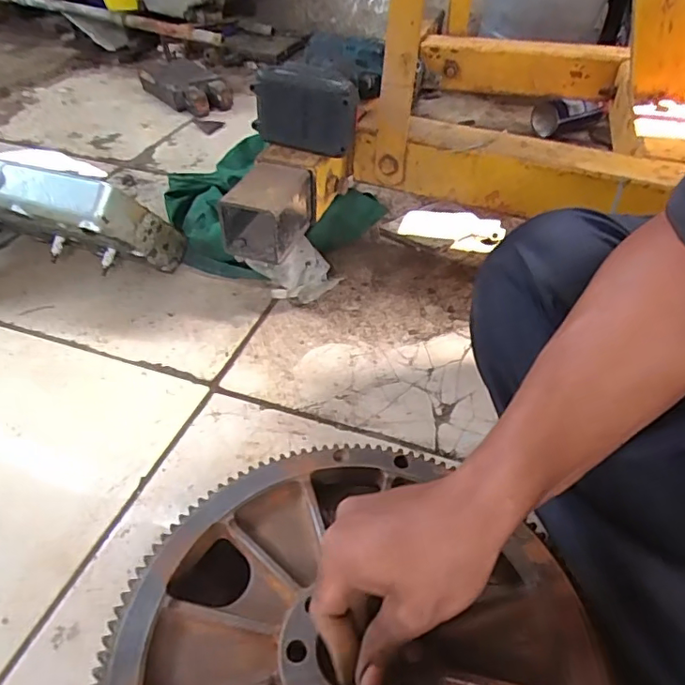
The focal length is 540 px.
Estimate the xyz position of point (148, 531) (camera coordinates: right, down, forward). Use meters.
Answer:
(-0.160, 0.156, 0.444)

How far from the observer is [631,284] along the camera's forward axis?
32.6 cm

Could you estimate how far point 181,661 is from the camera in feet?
1.117

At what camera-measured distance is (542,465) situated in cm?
29.3

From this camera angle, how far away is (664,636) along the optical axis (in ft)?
1.075

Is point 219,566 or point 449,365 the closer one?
point 219,566

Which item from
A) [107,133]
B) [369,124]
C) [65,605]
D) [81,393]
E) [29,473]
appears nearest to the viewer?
[65,605]

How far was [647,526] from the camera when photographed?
324mm

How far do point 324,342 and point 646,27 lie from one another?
555 millimetres

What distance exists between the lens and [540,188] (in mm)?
622

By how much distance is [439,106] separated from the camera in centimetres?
116.7

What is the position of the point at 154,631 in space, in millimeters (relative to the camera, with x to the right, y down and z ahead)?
(-121, 186, 346)

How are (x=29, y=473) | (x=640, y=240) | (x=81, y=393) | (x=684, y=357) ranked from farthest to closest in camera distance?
(x=81, y=393) > (x=29, y=473) > (x=640, y=240) > (x=684, y=357)

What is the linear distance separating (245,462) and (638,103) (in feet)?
2.200

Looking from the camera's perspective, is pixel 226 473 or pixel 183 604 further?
pixel 226 473

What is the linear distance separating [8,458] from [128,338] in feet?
0.582

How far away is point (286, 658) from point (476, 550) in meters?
0.146

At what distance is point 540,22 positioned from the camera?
104.0cm

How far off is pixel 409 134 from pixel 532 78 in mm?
428

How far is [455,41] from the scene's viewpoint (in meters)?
0.939

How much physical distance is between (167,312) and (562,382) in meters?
0.484

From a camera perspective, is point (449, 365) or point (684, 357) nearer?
point (684, 357)

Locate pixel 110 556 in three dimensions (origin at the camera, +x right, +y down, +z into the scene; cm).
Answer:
(-18.4, 17.0, 42.8)
